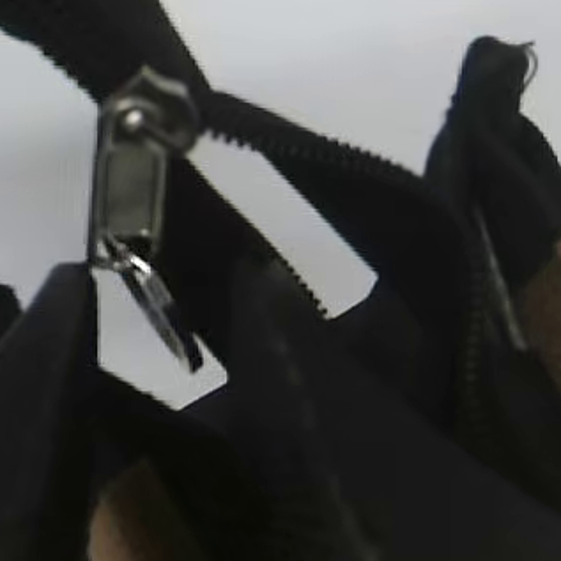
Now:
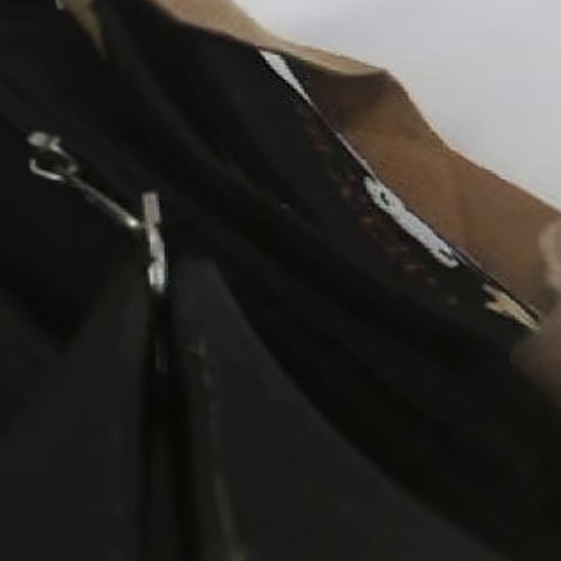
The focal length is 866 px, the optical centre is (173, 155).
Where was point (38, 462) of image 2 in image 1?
on the gripper
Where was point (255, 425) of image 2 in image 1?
on the gripper
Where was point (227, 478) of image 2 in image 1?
on the gripper
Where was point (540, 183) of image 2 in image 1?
out of view
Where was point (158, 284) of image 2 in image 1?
on the gripper
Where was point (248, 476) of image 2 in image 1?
on the gripper
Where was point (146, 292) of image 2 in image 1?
on the gripper
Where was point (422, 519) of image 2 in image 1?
on the gripper
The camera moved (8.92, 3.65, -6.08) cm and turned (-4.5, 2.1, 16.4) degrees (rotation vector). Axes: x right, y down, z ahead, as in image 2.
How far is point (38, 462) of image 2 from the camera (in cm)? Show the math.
Same point in image 1: it moves with the camera, so can't triangulate
Estimated depth ≈ 7.4 cm
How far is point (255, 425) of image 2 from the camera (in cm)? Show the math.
Same point in image 1: it moves with the camera, so can't triangulate
Estimated depth ≈ 8.0 cm
